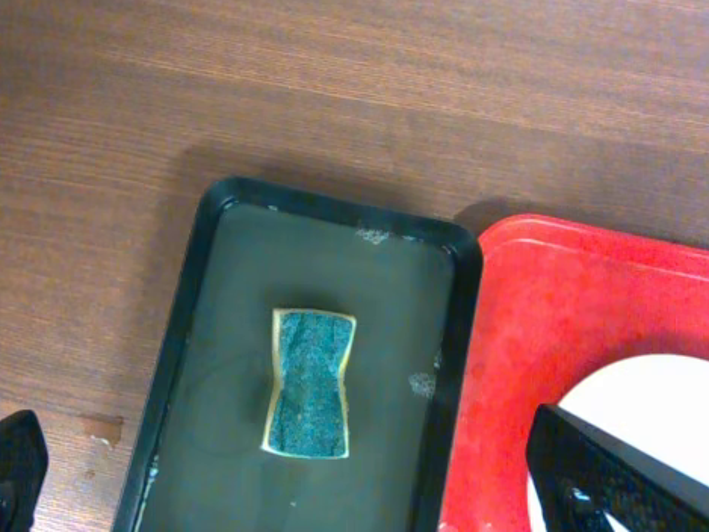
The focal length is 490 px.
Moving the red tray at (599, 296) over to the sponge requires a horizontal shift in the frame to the left.
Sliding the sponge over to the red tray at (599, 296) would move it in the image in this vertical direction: up.
